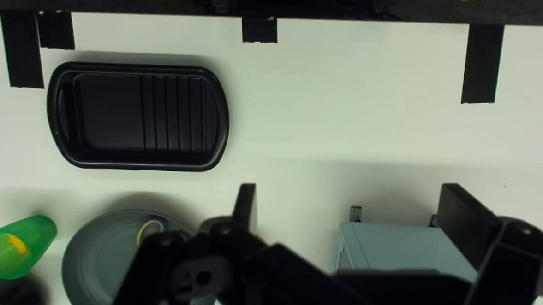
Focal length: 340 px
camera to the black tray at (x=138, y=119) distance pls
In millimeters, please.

515 mm

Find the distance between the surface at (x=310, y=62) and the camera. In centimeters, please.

48.7 cm

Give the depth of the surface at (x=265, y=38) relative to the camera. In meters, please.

0.481 m

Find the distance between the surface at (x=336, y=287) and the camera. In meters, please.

0.079 m

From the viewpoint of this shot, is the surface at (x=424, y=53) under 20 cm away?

No

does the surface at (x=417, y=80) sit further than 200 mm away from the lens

Yes

